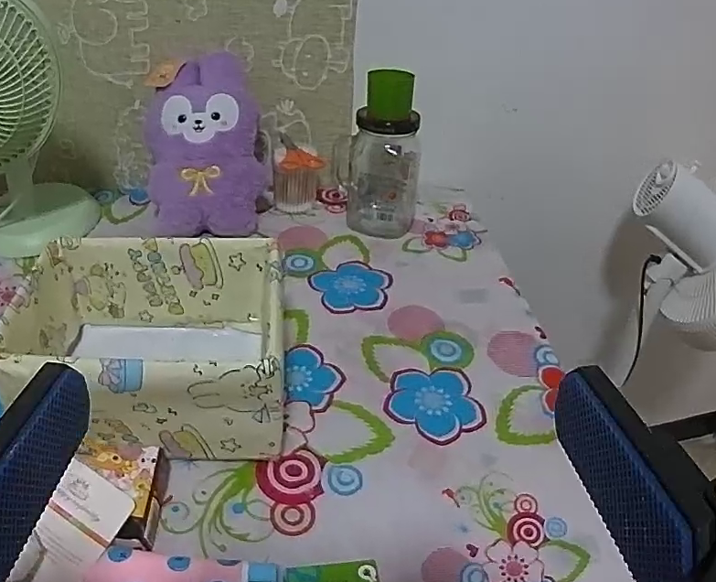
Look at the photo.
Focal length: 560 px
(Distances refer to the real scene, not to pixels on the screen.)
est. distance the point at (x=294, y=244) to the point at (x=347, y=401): 9.8 inches
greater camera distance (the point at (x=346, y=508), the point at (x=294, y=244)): the point at (x=294, y=244)
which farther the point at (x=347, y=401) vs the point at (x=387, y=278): the point at (x=387, y=278)
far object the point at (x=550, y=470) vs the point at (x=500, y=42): the point at (x=500, y=42)
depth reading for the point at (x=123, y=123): 27.1 inches
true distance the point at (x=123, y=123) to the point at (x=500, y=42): 20.5 inches
